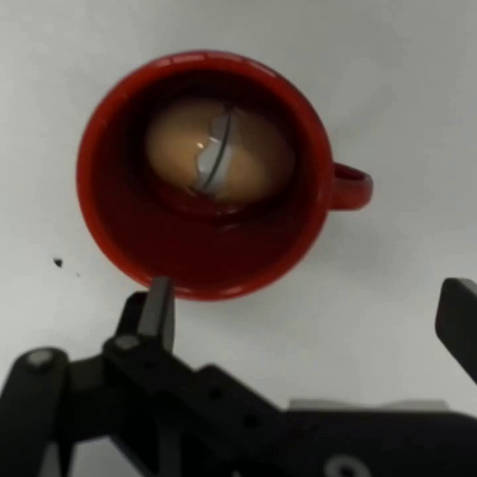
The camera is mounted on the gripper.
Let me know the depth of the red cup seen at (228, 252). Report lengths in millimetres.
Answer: From the lens, the red cup seen at (228, 252) is about 213 millimeters away.
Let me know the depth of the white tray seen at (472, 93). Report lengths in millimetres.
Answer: From the lens, the white tray seen at (472, 93) is about 234 millimeters away.
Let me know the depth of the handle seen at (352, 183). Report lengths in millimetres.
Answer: From the lens, the handle seen at (352, 183) is about 193 millimeters away.
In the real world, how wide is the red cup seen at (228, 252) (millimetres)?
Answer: The real width of the red cup seen at (228, 252) is roughly 94 millimeters.
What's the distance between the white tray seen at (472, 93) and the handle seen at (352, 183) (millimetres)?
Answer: A straight line from the white tray seen at (472, 93) to the handle seen at (352, 183) would be 93 millimeters long.
